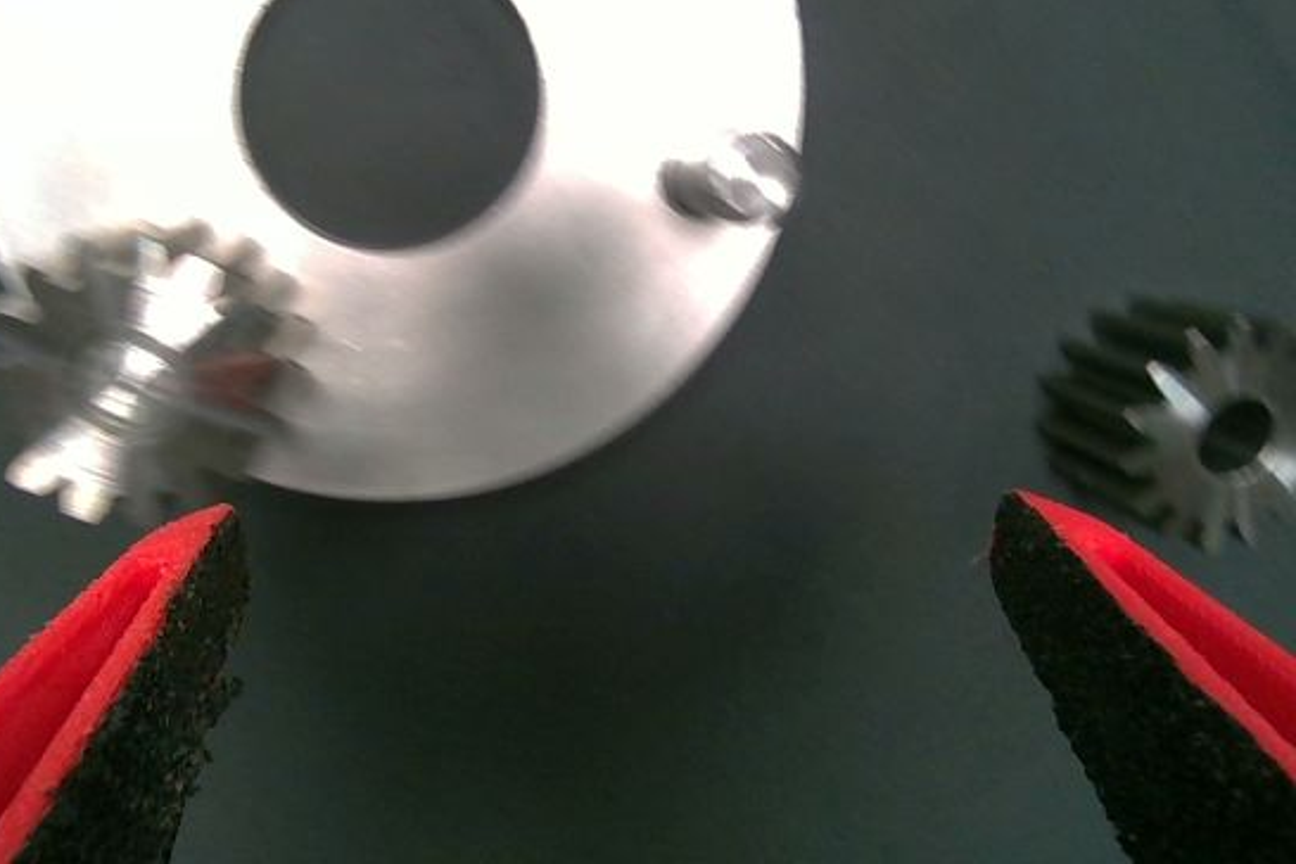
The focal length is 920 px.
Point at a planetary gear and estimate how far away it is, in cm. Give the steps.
Position in the image: (1171, 411)
Endpoints: (1169, 302), (1169, 530)
Apparent size = 530 - 302 = 228 px
Actual size: about 4.4 cm
Distance from the camera = focal length * actual size / apparent size = 920 * 4.4 / 228 = 17.8 cm
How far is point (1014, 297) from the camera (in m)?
0.175
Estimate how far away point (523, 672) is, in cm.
17.7
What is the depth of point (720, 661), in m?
0.182
